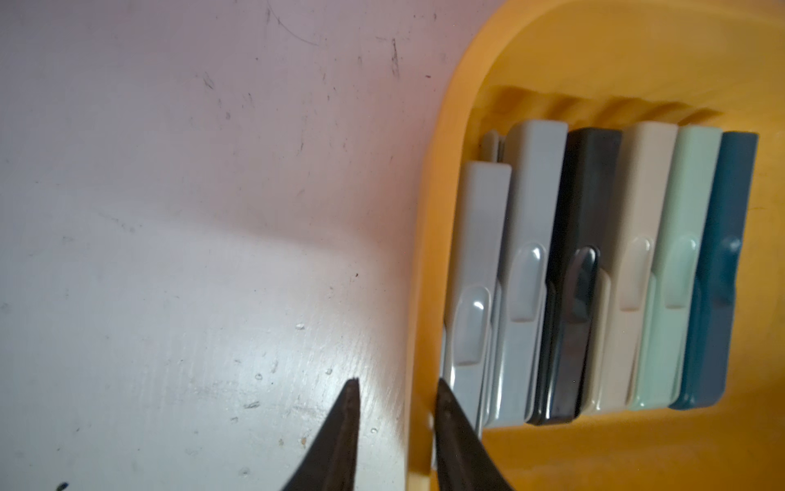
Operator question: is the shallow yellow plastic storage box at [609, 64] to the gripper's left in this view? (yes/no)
No.
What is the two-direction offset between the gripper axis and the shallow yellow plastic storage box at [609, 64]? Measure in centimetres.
Right by 8.3 centimetres; up by 9.7 centimetres.
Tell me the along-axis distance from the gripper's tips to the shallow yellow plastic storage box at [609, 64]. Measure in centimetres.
Roughly 6.0 centimetres.
